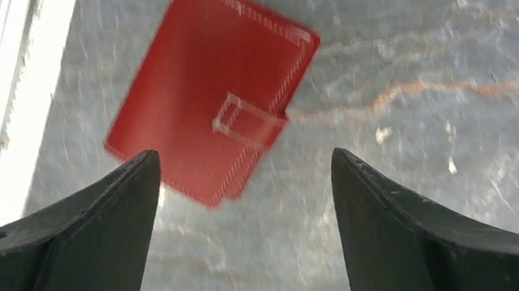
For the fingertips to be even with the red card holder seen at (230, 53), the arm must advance 68 millimetres.
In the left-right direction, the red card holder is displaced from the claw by 7 millimetres to the left.
